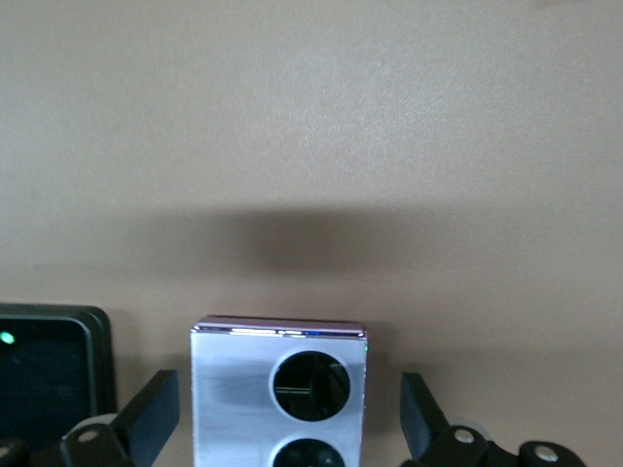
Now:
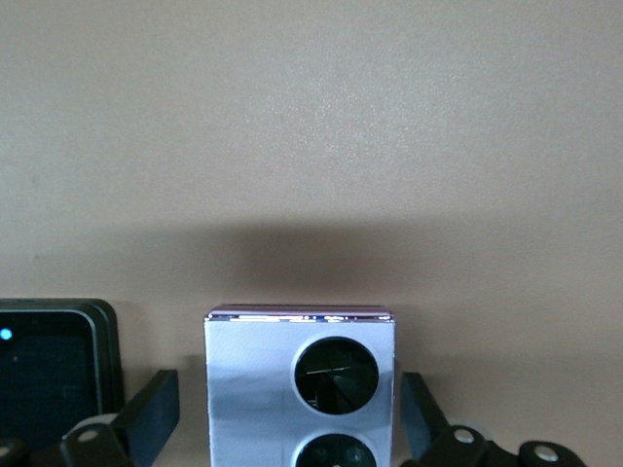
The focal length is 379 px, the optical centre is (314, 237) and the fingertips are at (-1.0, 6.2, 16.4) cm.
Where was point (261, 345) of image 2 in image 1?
[242, 357]
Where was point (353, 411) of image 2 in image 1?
[326, 418]
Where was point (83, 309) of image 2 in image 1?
[78, 317]
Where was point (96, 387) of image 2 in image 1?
[90, 389]
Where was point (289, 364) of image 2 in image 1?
[268, 375]
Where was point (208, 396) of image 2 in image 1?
[193, 401]
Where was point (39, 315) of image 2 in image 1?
[38, 322]
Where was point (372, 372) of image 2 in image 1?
[345, 383]
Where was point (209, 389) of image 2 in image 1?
[194, 395]
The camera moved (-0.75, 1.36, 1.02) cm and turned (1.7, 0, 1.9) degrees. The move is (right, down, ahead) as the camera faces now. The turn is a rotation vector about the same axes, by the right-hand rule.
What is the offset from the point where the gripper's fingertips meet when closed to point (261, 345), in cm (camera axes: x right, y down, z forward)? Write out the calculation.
Same point in image 1: (242, 357)
Lens distortion: small
Corrected for the turn = (242, 357) rotated by (-1.7, 0, -1.9) degrees = (246, 372)
Shift in y = 372 - 345 = 27 px
Pixels from centre = 372 - 237 = 135 px
Depth = (focal length * move down - pixels from centre * move ahead) / shift = (379 * 1.36 - 135 * 1.02) / 27 = (515.44 - 137.7) / 27 = 377.74 / 27 = 14.0 cm
Right of the camera = (x - centre x) * depth / focal length = (261 - 314) * 14.0 / 379 = -2.0 cm
Down from the camera = (y - centre y) * depth / focal length = (345 - 237) * 14.0 / 379 = 4.0 cm
Offset = (right, down, depth) - fingertips = (-2.0, 4.0, 14.0) - (-1.0, 6.2, 16.4) = (-1.0, -2.2, -2.4) cm
Between the fingers? no
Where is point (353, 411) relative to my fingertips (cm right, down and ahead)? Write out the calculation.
Same point in image 1: (326, 418)
Lens distortion: small
Corrected for the turn = (326, 418) rotated by (-1.7, 0, -1.9) degrees = (332, 432)
Shift in x = 332 - 353 = -21 px
Pixels from centre = 332 - 314 = 18 px
Depth = (focal length * move right - pixels from centre * move ahead) / shift = (379 * (-0.75) - 18 * 1.02) / (-21) = (-284.25 - 18.36) / (-21) = -302.61 / (-21) = 14.4 cm
Right of the camera = (x - centre x) * depth / focal length = (353 - 314) * 14.4 / 379 = 1.5 cm
Down from the camera = (y - centre y) * depth / focal length = (411 - 237) * 14.4 / 379 = 6.6 cm
Offset = (right, down, depth) - fingertips = (1.5, 6.6, 14.4) - (-1.0, 6.2, 16.4) = (2.5, 0.4, -2.0) cm
Between the fingers? maybe
